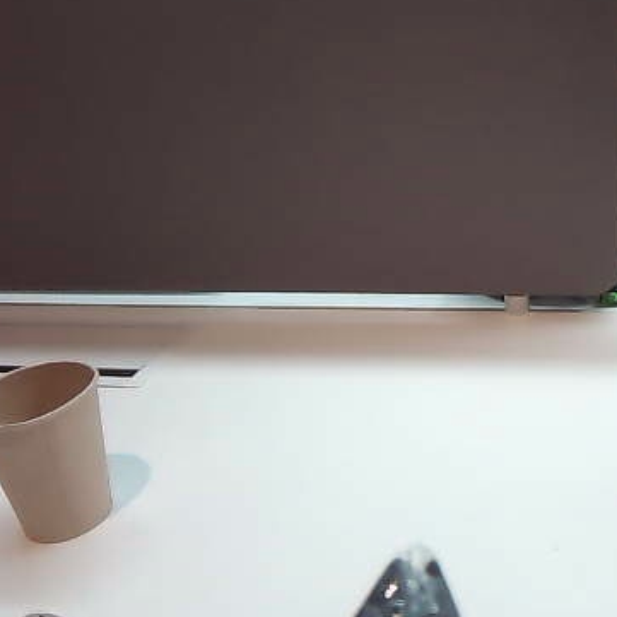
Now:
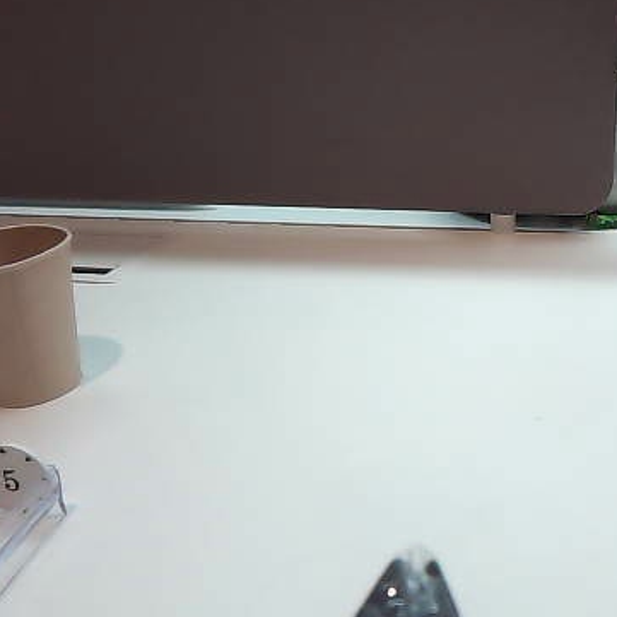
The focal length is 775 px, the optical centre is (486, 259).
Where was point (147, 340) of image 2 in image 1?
[174, 458]
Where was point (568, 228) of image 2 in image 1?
[581, 306]
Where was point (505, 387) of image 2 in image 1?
[521, 508]
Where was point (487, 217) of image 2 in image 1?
[501, 298]
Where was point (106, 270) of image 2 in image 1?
[132, 372]
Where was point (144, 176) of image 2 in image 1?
[165, 267]
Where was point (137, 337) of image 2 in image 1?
[164, 454]
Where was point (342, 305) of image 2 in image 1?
[361, 409]
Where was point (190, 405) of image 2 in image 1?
[217, 538]
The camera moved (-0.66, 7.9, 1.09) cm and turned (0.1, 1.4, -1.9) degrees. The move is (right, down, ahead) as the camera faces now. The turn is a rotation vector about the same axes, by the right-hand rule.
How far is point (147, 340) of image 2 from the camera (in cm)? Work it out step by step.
Match in image 1: (174, 458)
Lens distortion: small
Without the rotation = (174, 458) rotated by (-0.1, -1.4, 1.9) degrees = (145, 451)
Parallax in y = 451 − 340 = 111 px
Pixels from centre = 451 − 259 = 192 px
Depth = (focal length × move down − pixels from centre × move ahead) ÷ parallax = (775 × 7.9 − 192 × 1.09) ÷ 111 = (6122.5 − 209.28) ÷ 111 = 5913.22 ÷ 111 = 53.3 cm
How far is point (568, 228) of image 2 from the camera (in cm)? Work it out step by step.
Match in image 1: (581, 306)
Lens distortion: small
Without the rotation = (581, 306) rotated by (-0.1, -1.4, 1.9) degrees = (560, 310)
Parallax in y = 310 − 228 = 82 px
Pixels from centre = 310 − 259 = 51 px
Depth = (focal length × move down − pixels from centre × move ahead) ÷ parallax = (775 × 7.9 − 51 × 1.09) ÷ 82 = (6122.5 − 55.59) ÷ 82 = 6066.91 ÷ 82 = 74.0 cm
